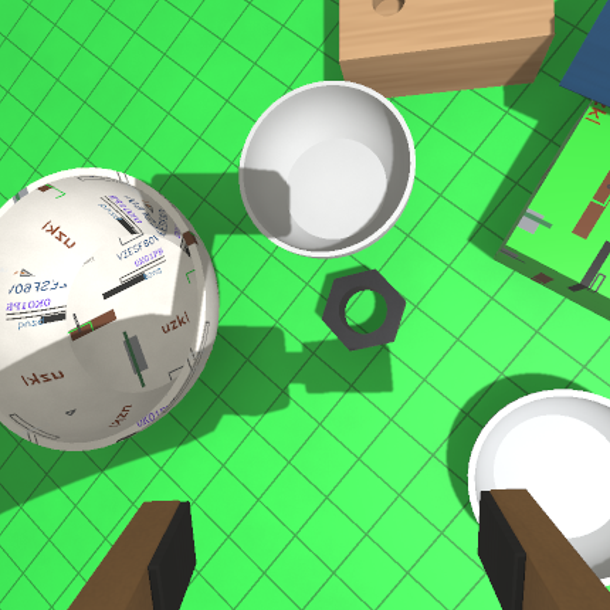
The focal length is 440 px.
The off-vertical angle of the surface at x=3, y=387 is 9°.
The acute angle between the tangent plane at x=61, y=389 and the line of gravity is 29°.
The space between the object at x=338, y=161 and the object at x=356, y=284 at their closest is 1.0 centimetres.
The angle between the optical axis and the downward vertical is 15°.
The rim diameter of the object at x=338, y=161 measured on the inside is 8.5 centimetres.
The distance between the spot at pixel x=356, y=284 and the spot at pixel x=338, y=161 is 7.6 centimetres.
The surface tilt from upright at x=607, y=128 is 90°.
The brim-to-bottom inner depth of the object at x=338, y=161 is 3.1 centimetres.
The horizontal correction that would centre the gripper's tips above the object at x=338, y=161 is 13.4 centimetres.
